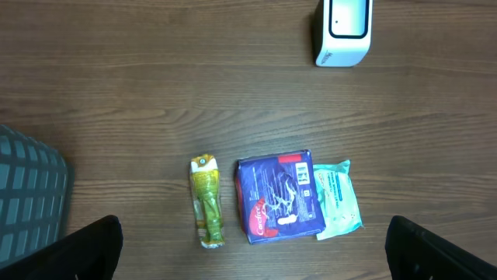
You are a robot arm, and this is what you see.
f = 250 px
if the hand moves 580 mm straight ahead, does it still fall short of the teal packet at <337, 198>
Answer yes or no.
No
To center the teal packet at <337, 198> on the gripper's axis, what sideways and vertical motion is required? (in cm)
right 14.4 / down 19.6
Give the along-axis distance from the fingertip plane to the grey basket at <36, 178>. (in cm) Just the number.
18.8
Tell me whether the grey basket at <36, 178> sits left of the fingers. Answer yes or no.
Yes
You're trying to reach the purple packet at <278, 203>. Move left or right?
right
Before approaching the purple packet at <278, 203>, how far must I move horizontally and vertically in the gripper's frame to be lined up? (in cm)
right 4.2 / down 17.8
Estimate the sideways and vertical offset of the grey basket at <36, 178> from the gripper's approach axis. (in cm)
left 26.7 / down 10.8
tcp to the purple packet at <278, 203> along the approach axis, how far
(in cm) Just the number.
22.7
